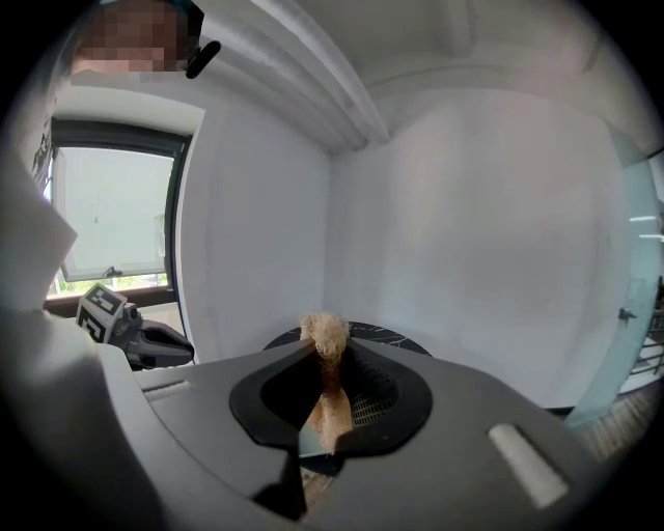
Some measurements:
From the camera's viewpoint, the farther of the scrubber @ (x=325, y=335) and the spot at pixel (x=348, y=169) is the spot at pixel (x=348, y=169).
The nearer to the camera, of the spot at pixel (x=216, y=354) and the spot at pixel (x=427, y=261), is the spot at pixel (x=216, y=354).
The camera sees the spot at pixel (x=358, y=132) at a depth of 88 cm.
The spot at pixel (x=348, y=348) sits 9 cm from the camera.
